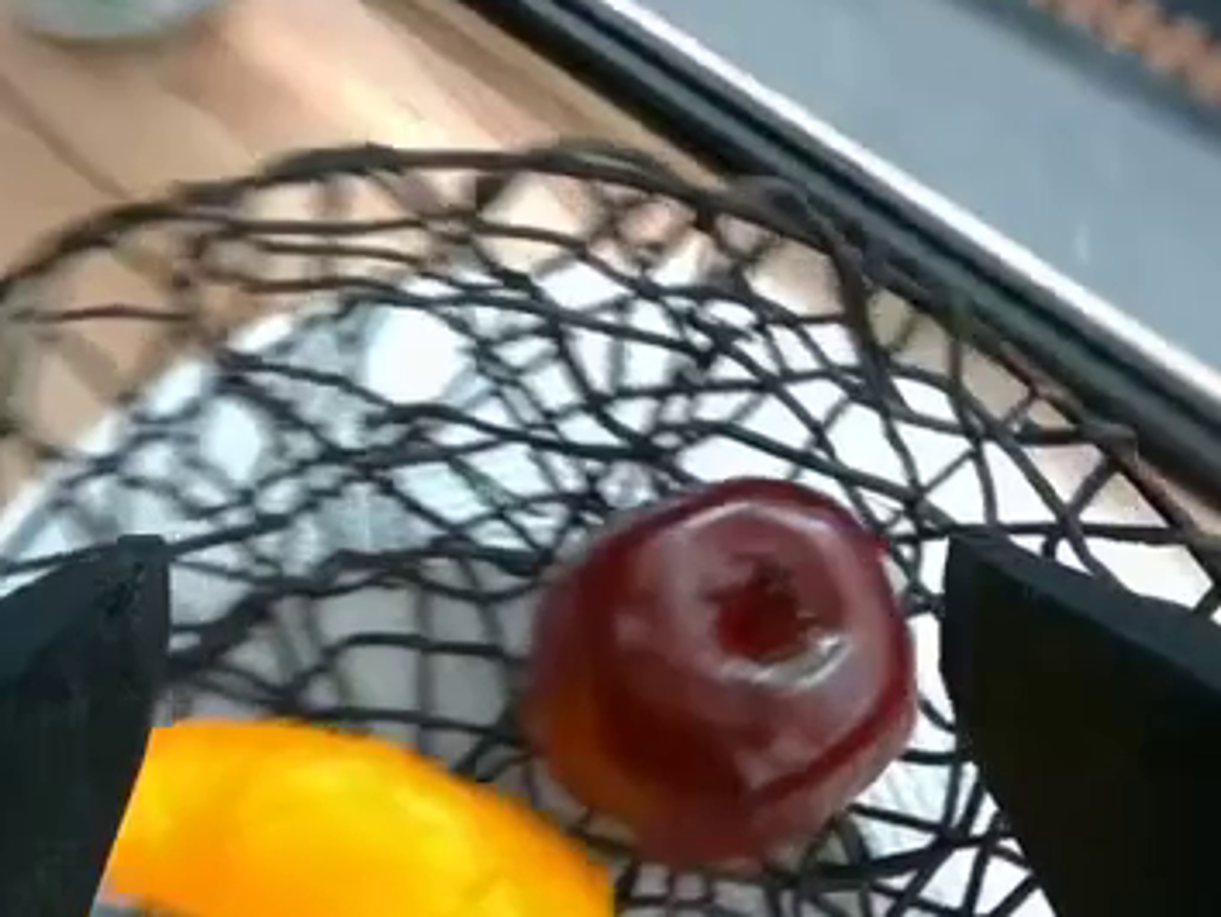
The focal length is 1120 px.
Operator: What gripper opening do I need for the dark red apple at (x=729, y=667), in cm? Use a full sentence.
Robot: The real width of the dark red apple at (x=729, y=667) is roughly 8.1 centimeters.
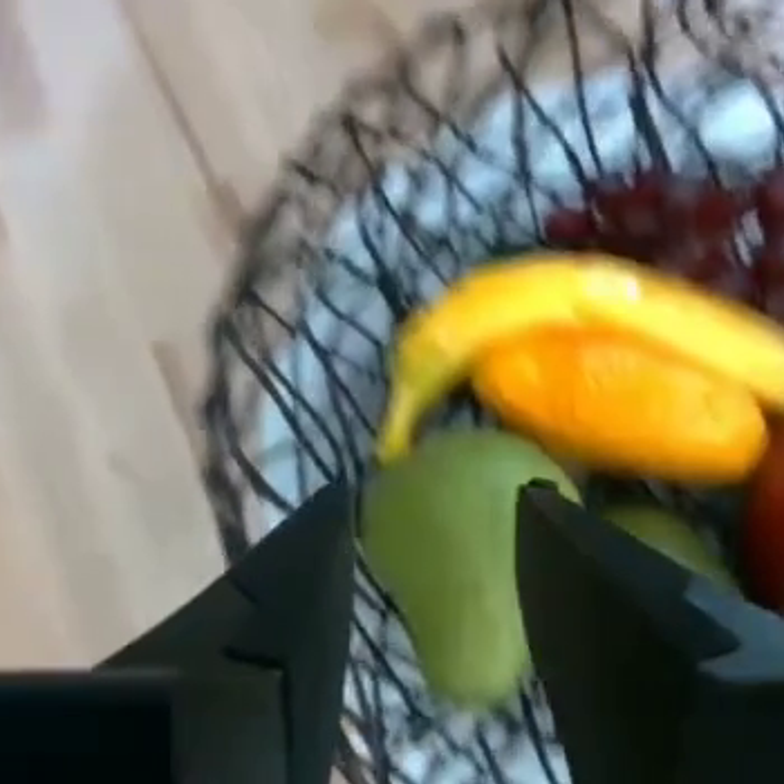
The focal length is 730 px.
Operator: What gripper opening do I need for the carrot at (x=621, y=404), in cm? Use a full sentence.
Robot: The real width of the carrot at (x=621, y=404) is roughly 4.8 centimeters.
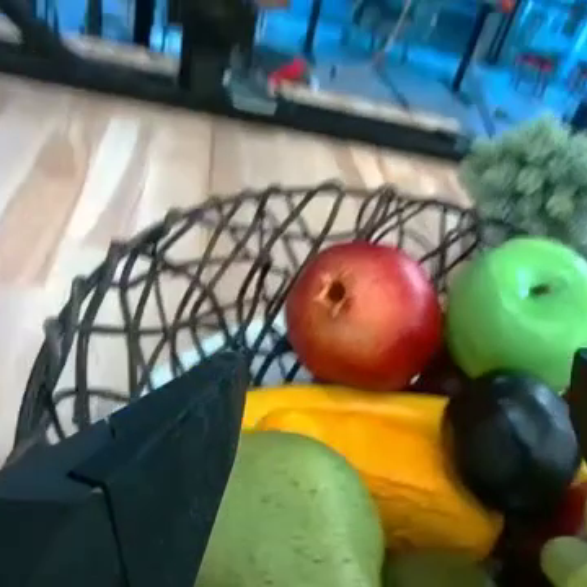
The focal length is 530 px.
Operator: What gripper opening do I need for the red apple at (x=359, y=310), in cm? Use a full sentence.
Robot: The real width of the red apple at (x=359, y=310) is roughly 7.8 centimeters.
